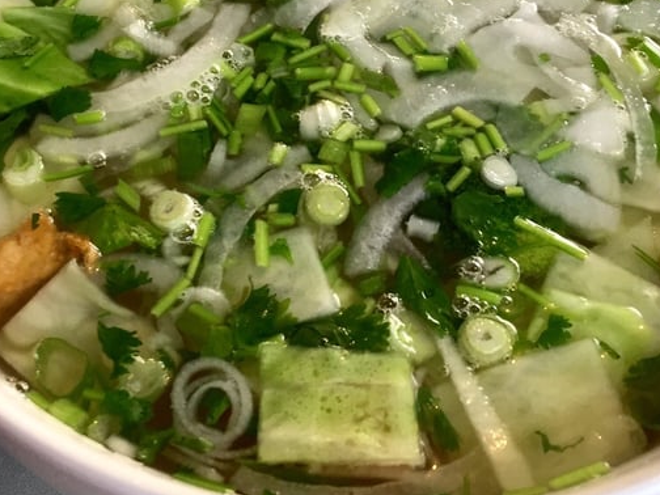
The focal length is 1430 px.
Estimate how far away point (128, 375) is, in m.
0.38
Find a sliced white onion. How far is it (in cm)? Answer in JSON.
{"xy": [566, 199], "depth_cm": 40.0}
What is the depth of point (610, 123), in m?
0.41
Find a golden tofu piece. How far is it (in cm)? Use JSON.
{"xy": [11, 270], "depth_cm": 38.9}
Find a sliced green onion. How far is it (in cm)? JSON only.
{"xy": [551, 237], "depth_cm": 39.0}
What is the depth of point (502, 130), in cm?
41.1
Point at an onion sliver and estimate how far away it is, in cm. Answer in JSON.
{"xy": [176, 68], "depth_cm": 43.2}
